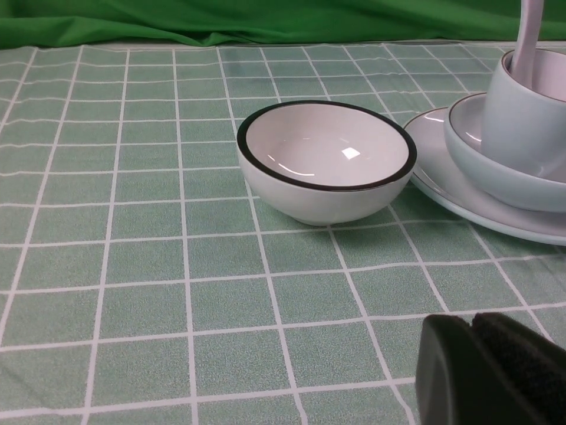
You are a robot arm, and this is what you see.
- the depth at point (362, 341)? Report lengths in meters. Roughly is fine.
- I'd estimate 0.28 m.
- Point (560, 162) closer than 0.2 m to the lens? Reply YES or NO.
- NO
